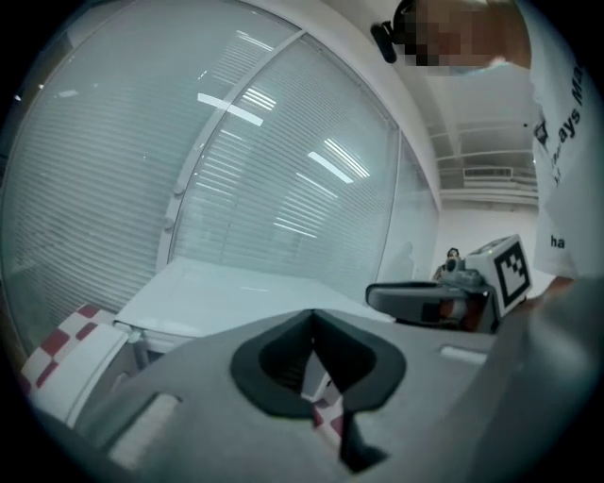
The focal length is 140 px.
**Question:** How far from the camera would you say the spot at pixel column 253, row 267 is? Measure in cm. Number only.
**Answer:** 53.9

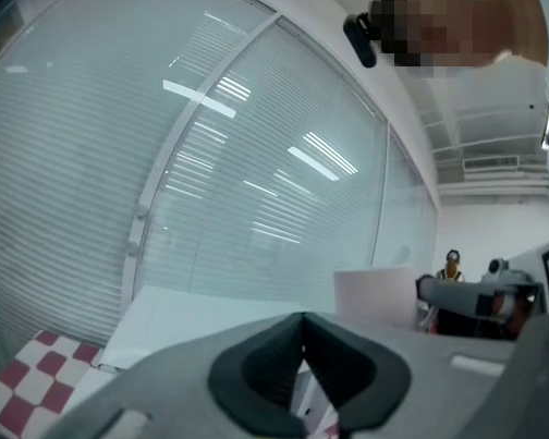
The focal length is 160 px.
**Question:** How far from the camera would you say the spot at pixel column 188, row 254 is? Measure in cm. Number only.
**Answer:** 51.0

